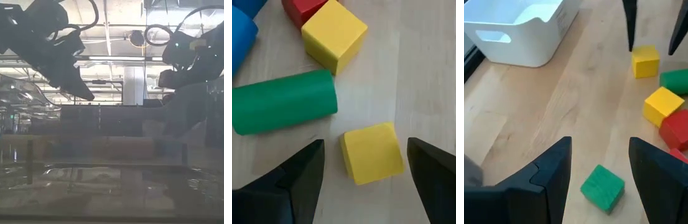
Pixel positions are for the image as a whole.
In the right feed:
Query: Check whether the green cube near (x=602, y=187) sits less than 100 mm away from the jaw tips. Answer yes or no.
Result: yes
